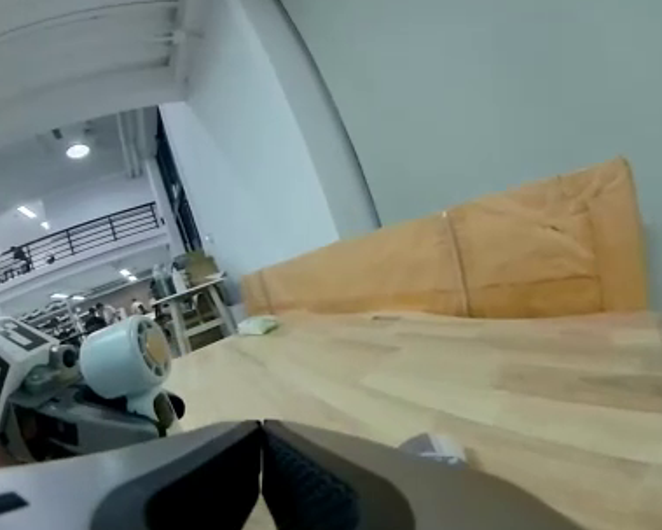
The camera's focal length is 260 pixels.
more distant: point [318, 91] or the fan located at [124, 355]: point [318, 91]
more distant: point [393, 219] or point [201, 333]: point [201, 333]
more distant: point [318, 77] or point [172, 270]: point [172, 270]
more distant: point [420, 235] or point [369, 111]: point [369, 111]
